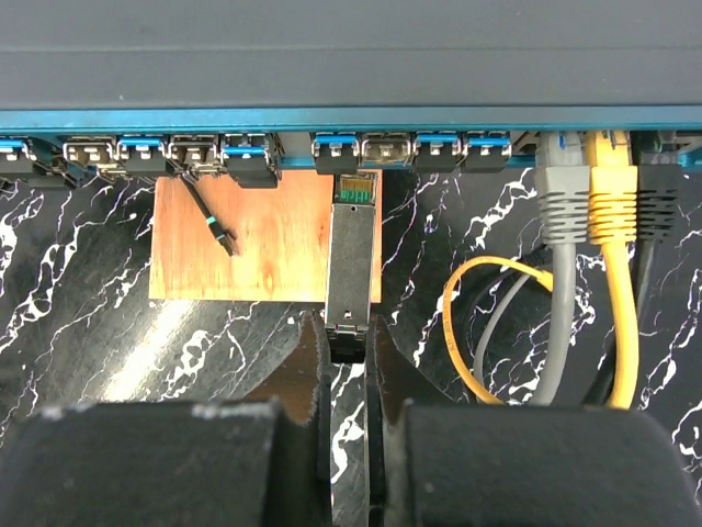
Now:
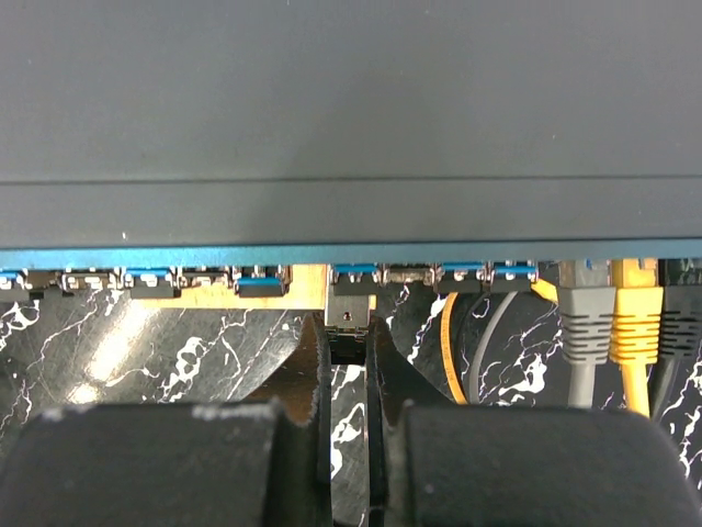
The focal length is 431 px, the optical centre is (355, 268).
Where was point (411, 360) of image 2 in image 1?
[418, 356]
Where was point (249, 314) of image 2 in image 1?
[255, 308]
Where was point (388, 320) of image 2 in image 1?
[394, 314]
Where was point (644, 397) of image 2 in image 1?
[626, 280]
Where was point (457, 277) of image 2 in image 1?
[434, 151]
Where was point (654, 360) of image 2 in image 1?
[633, 238]
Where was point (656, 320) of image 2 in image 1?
[632, 198]
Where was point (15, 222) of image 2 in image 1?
[24, 86]
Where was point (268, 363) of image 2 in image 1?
[272, 358]
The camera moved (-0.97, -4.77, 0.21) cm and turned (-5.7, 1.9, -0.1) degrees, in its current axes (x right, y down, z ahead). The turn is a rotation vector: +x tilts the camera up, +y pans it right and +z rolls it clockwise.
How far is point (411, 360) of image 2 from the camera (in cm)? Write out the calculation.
In image 1: (418, 356)
Lens distortion: small
Without the rotation = (418, 356) rotated by (5.7, -1.9, 0.1) degrees = (403, 312)
Shift in y = 312 - 360 = -48 px
Pixels from centre = 312 - 268 = 44 px
Depth = (focal length * move down - pixels from centre * move ahead) / shift = (431 * (-4.77) - 44 * 0.21) / (-48) = (-2055.87 - 9.24) / (-48) = -2065.11 / (-48) = 43.0 cm
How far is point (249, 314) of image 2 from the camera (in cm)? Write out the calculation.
In image 1: (255, 308)
Lens distortion: small
Without the rotation = (255, 308) rotated by (5.7, -1.9, 0.1) degrees = (240, 265)
Shift in y = 265 - 314 = -49 px
Pixels from centre = 265 - 268 = -3 px
Depth = (focal length * move down - pixels from centre * move ahead) / shift = (431 * (-4.77) - (-3) * 0.21) / (-49) = (-2055.87 - (-0.63)) / (-49) = -2055.24 / (-49) = 41.9 cm
